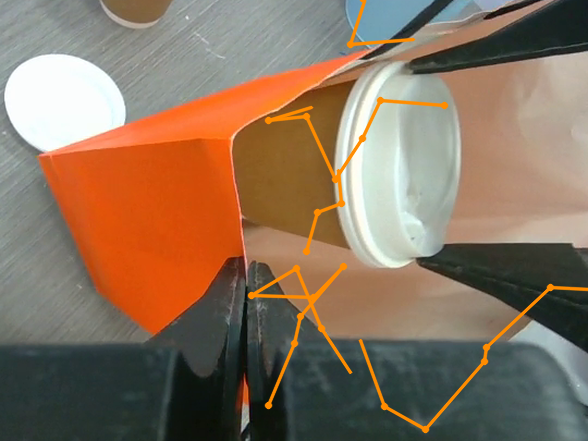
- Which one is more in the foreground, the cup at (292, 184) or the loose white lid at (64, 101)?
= cup
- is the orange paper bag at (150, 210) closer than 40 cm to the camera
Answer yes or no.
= Yes.
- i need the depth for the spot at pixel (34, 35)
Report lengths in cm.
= 38.4
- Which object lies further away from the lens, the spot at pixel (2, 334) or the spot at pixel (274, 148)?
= spot at pixel (2, 334)
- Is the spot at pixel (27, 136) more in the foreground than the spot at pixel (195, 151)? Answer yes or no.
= No.
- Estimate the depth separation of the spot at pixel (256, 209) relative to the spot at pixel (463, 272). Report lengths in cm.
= 3.6
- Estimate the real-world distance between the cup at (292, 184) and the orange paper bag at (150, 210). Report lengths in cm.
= 6.1
